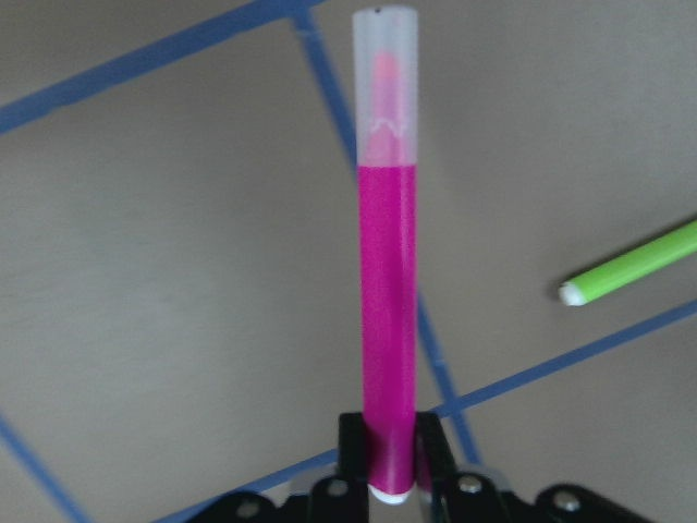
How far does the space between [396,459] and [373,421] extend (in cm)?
1.3

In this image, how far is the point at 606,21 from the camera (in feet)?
0.792

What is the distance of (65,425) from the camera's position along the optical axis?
28.2 centimetres

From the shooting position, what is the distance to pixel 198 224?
251mm

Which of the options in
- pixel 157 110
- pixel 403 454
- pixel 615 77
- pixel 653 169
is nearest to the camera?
pixel 403 454

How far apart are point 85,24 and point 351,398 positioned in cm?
23.1

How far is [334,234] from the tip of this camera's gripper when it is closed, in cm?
12.6

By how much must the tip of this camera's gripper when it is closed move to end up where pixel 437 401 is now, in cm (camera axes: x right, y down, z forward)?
(4.1, 2.8, 15.1)

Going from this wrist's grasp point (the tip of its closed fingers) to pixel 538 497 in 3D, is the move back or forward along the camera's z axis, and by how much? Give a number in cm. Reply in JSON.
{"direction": "back", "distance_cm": 5.3}

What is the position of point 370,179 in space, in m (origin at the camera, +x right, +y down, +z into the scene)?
(0.005, -0.020, 0.121)

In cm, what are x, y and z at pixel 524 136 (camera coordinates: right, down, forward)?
(8.8, -6.3, 25.7)

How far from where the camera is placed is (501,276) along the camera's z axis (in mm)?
285

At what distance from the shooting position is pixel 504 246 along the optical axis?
278 millimetres

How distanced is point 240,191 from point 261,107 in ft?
0.136

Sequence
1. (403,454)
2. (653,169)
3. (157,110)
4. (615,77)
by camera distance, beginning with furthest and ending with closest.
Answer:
(653,169), (615,77), (157,110), (403,454)

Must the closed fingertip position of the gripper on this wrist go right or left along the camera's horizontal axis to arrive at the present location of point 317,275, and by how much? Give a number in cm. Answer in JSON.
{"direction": "left", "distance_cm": 2.9}

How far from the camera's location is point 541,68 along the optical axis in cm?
24.5

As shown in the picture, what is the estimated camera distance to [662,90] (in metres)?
0.258

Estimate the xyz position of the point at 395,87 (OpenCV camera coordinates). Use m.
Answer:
(0.010, -0.040, 0.115)

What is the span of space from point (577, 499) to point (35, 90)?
250 millimetres

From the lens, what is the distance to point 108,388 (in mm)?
277

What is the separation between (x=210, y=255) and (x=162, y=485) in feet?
0.501

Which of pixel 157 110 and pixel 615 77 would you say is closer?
pixel 157 110

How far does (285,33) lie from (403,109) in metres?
0.133

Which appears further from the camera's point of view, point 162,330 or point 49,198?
point 162,330

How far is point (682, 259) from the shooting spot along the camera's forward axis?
0.975 ft
